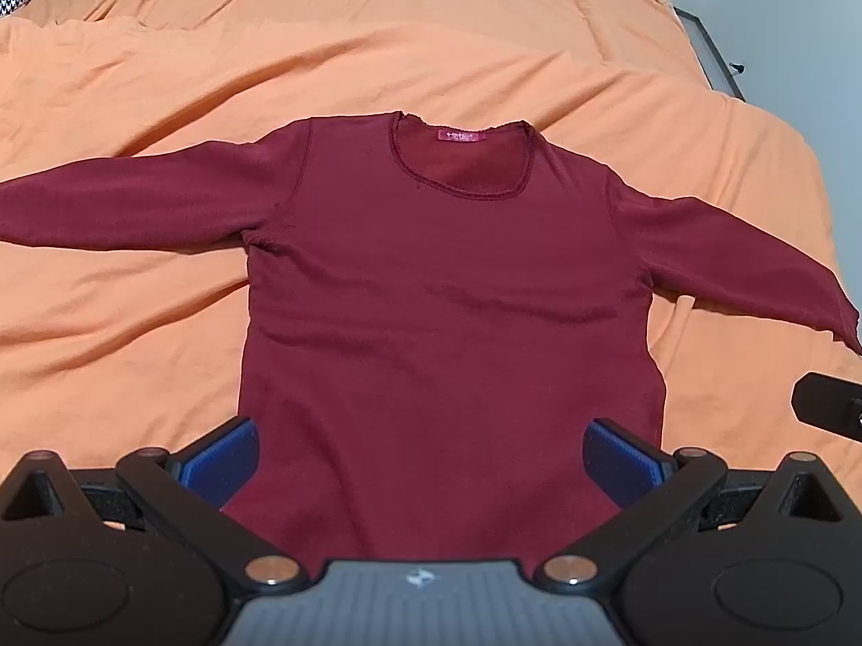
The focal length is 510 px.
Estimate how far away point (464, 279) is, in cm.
49.2
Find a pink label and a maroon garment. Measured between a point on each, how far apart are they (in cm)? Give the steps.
Pink label: pixel (445, 132), depth ≈ 56.7 cm
Maroon garment: pixel (452, 292), depth ≈ 48.3 cm
Offset across the image ≈ 18.9 cm
Depth offset = 56.7 - 48.3 = 8.4 cm
Straight-line distance = sqrt(offset across the image^2 + depth offset^2) = sqrt(18.9^2 + 8.4^2) = 20.7 cm
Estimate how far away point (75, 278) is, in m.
0.40
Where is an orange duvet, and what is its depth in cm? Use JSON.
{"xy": [4, 351], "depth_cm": 34.5}
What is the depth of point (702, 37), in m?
2.22
